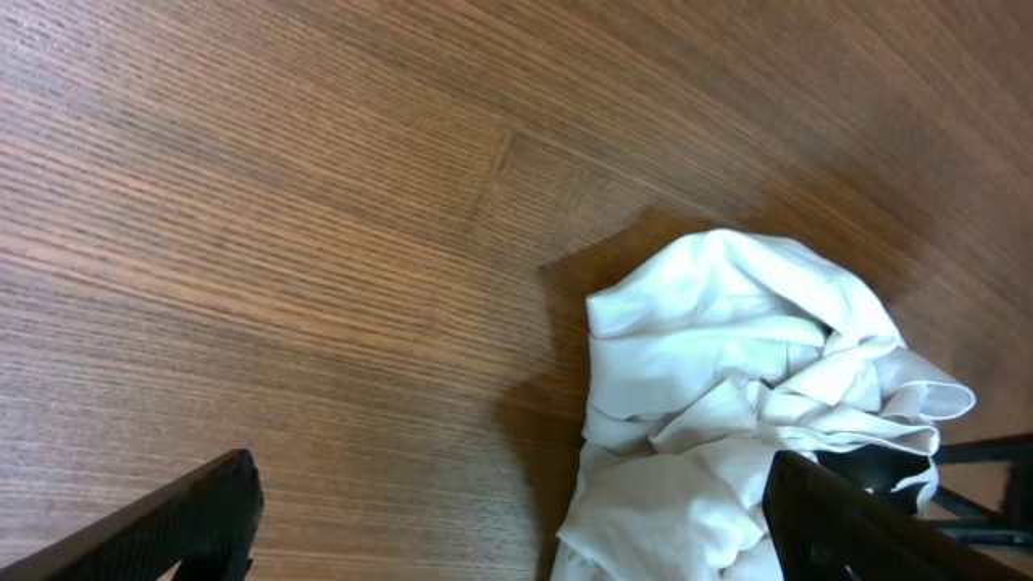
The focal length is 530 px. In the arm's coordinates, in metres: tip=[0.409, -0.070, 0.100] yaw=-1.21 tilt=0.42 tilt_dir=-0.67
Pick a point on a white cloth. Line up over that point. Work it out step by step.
White cloth: at (754, 362)
Going straight down, the gripper lands at: (407, 313)
Gap right in the picture ≈ 0.142 m
Gap up in the picture ≈ -0.027 m
Picture right, in the arm's axes = (cos(yaw), sin(yaw)) = (cos(-1.21), sin(-1.21)) = (0.353, -0.936)
Picture up, in the arm's axes = (-sin(yaw), cos(yaw)) = (0.936, 0.353)
Move = gap right · picture right + gap up · picture up = 0.142 · (0.353, -0.936) + (-0.027) · (0.936, 0.353) = (0.025, -0.142) m
New position = tip + move = (0.409, -0.070) + (0.025, -0.142) = (0.434, -0.212) m
Length of the move = √(0.025² + (-0.142)²) = 0.144 m
Lined up before moving (within 0.02 m)? 0.144 ≥ 0.02, so no
